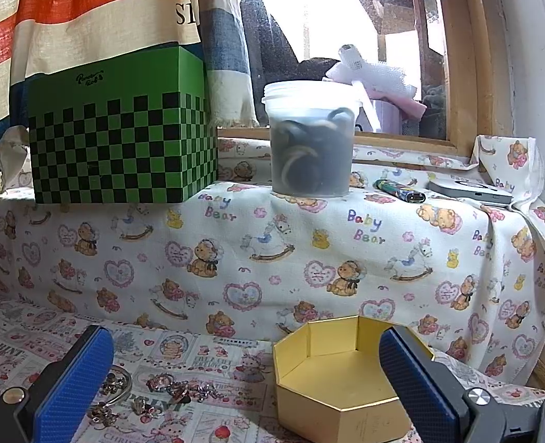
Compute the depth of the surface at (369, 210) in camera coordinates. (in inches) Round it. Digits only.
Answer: 10
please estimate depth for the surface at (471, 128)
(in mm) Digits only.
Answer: 385
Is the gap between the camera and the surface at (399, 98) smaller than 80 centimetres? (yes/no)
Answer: yes
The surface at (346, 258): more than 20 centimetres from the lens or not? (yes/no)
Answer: yes
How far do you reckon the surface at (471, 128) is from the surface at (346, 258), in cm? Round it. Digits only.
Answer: 30
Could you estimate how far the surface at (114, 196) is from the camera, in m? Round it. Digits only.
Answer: 0.26
